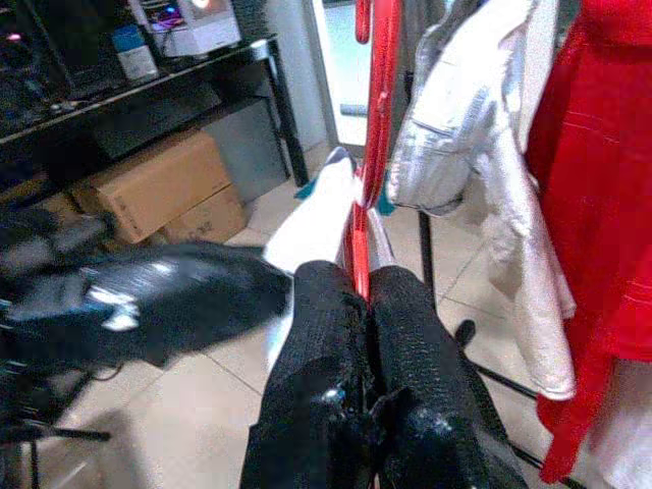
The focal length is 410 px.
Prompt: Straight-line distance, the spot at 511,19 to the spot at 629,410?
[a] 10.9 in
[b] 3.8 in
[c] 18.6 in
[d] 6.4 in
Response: c

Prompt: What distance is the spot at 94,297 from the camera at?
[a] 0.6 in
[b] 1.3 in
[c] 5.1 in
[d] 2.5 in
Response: c

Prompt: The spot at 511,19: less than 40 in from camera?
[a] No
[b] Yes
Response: b

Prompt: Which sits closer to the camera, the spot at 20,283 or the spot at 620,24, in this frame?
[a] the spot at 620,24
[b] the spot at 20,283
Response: b

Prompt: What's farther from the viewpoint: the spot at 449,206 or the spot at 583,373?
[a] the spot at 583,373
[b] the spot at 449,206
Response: b

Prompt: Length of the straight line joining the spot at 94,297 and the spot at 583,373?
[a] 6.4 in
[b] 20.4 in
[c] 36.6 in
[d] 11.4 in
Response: b

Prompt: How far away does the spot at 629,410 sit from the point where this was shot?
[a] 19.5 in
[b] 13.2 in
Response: a

